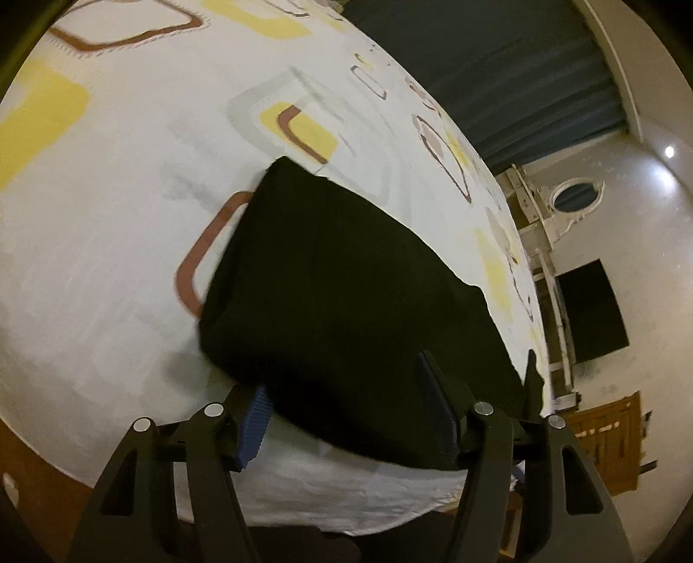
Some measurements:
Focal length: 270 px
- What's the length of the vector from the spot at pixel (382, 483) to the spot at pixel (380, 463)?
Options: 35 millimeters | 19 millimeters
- 19 millimeters
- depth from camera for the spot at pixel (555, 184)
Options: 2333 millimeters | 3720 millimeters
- 2333 millimeters
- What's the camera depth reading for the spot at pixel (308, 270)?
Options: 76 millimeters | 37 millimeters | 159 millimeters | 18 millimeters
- 159 millimeters
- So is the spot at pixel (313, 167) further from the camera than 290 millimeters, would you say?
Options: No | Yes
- No
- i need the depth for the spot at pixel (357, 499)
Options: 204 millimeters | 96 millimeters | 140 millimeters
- 140 millimeters
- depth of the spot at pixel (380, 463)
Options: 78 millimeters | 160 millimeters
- 160 millimeters
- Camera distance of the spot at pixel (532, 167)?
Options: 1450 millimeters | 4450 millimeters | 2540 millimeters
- 2540 millimeters
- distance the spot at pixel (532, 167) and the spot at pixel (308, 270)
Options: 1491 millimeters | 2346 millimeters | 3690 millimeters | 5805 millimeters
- 3690 millimeters
